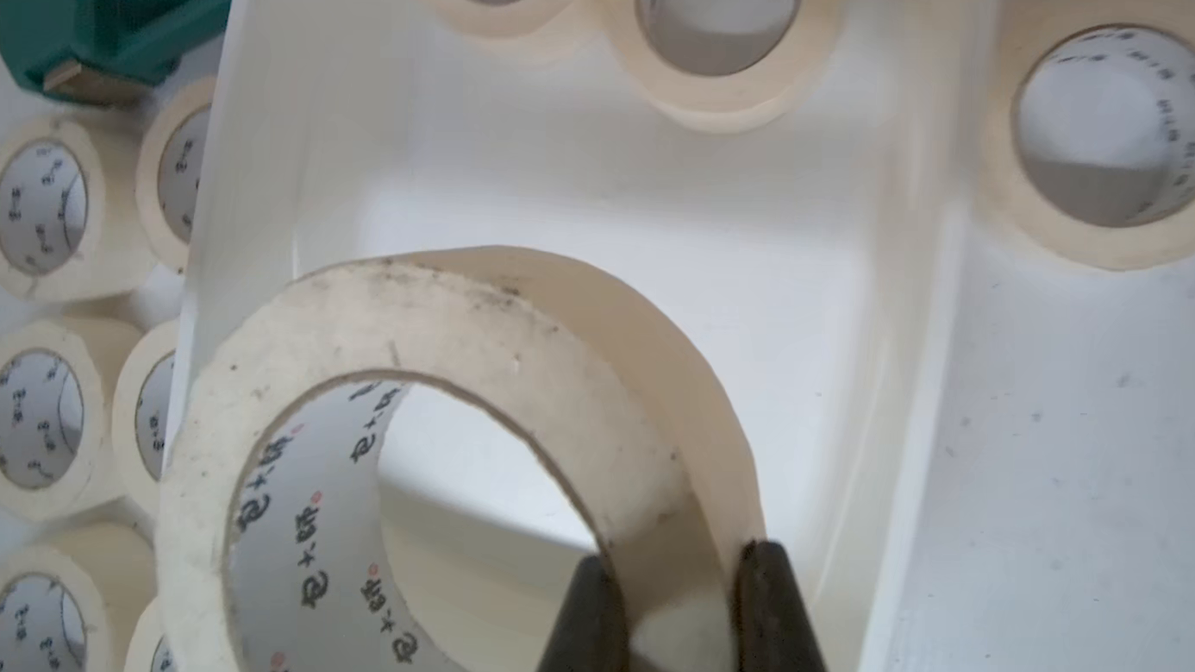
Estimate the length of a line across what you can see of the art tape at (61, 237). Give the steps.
Actual size ≈ 10.9 cm
Edge pixels: (45, 116), (74, 299)
Size in pixels = √((74 − 45)² + (299 − 116)²) = 185 px
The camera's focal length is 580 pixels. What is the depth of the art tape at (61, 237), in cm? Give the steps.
Distance = focal length × actual size / size in pixels = 580 × 10.9 / 185 = 34.2 cm
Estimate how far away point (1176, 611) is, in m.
0.260
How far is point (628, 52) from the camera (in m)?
0.285
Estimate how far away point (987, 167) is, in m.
0.257
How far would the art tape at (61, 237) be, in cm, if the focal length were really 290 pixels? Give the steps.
Distance = focal length × actual size / size in pixels = 290 × 10.9 / 185 = 17.1 cm
